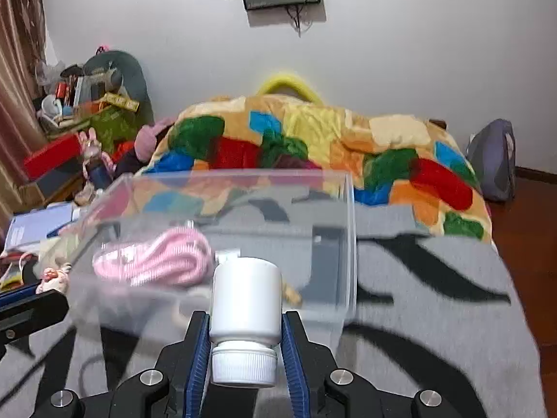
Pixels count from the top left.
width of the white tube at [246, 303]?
26 millimeters

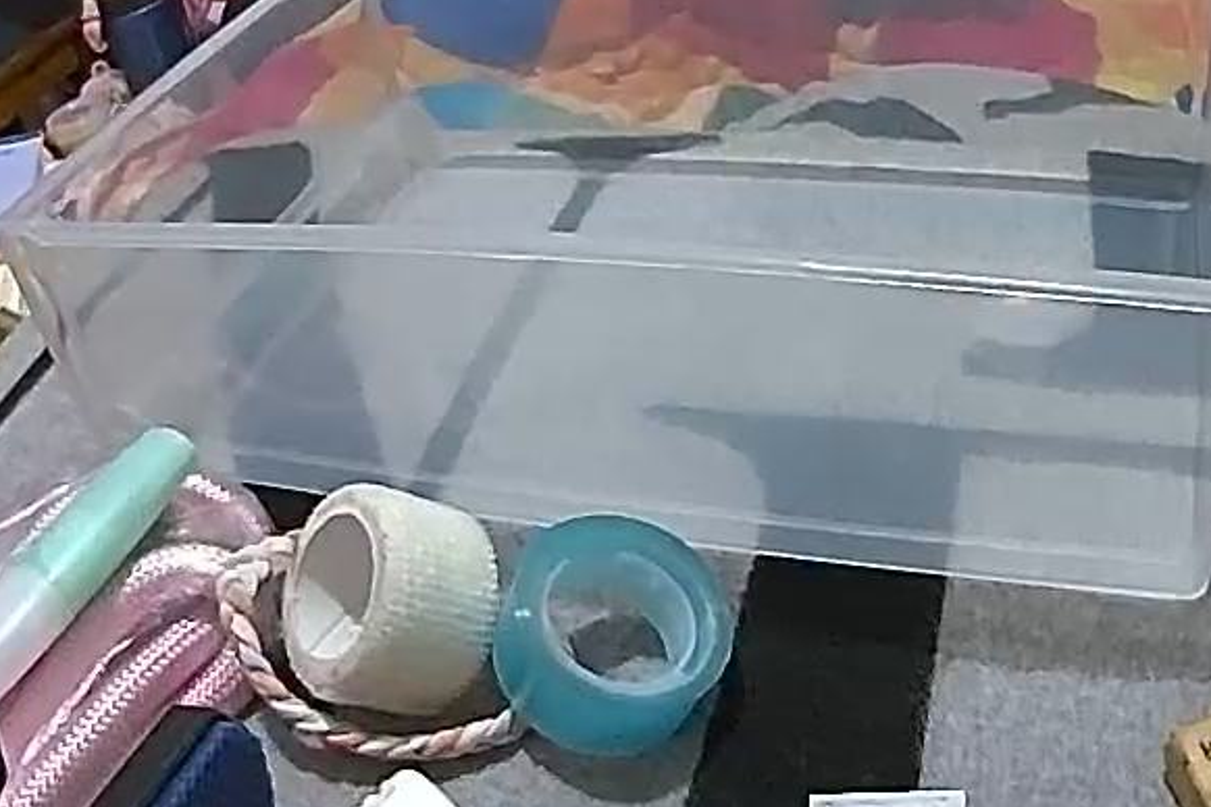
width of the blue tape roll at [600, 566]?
38 millimeters

